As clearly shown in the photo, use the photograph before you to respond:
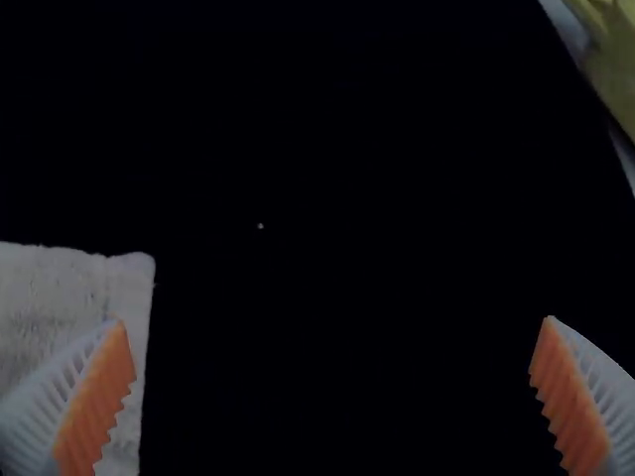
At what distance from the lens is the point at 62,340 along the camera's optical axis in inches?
6.84

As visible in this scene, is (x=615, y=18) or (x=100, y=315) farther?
(x=615, y=18)

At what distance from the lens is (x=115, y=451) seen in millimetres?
157

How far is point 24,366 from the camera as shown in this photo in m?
0.164

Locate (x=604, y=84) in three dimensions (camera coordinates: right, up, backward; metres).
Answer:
(0.232, 0.135, -0.379)

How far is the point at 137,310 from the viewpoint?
188 millimetres

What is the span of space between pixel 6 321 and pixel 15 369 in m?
0.020

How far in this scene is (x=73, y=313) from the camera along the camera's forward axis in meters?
0.181

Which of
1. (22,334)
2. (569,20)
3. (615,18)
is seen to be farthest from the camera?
(569,20)

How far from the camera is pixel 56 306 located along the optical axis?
0.180m

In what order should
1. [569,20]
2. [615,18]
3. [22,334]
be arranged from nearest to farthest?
[22,334], [615,18], [569,20]

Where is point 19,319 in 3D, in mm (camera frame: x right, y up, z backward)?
(-114, -27, -172)

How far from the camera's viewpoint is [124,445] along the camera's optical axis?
15.9 cm

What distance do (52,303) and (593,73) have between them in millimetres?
430

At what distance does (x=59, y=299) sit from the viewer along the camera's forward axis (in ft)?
0.595

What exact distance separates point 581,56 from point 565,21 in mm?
82

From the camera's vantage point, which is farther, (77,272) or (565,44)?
(565,44)

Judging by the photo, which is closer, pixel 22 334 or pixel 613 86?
pixel 22 334

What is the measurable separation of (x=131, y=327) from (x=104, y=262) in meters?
0.029

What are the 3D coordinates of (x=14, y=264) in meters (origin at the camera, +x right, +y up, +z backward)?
(-0.122, -0.006, -0.182)

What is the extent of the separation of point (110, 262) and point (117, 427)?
6.5cm

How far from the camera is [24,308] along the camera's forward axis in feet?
0.575
